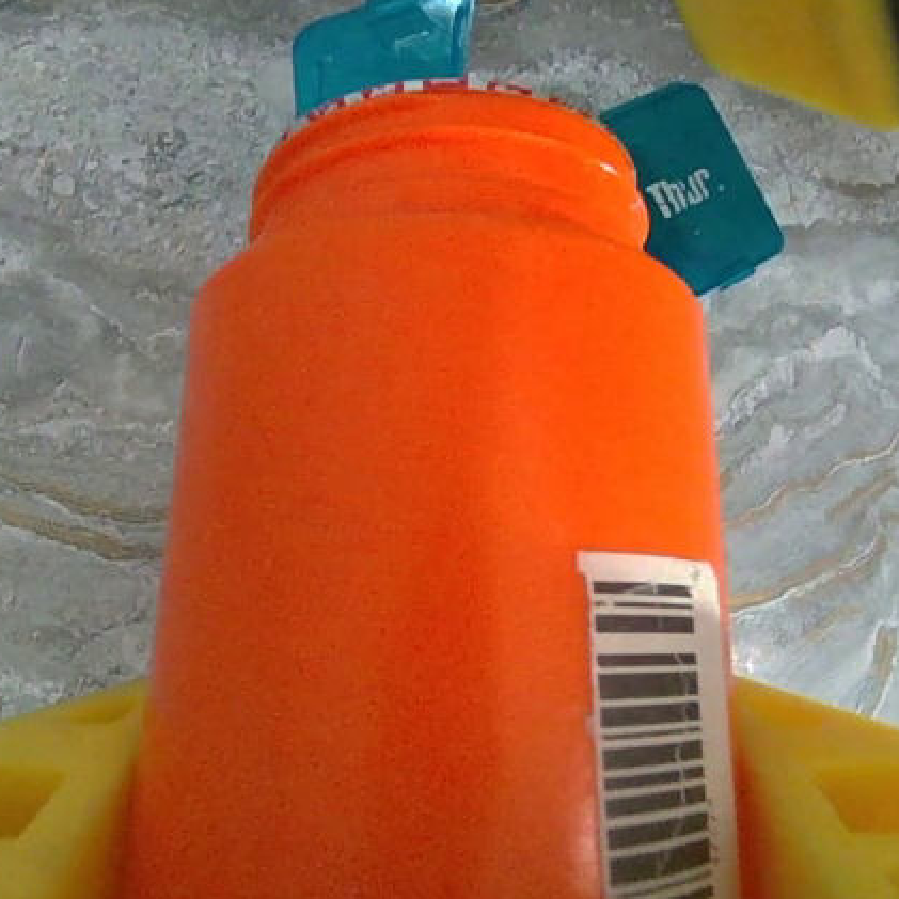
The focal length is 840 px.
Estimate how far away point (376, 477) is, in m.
0.061
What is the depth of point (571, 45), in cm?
18.6
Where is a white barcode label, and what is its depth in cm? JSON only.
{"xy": [660, 682], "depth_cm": 6.2}
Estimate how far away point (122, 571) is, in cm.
14.7
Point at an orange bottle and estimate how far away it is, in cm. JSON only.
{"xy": [447, 383], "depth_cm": 6.2}
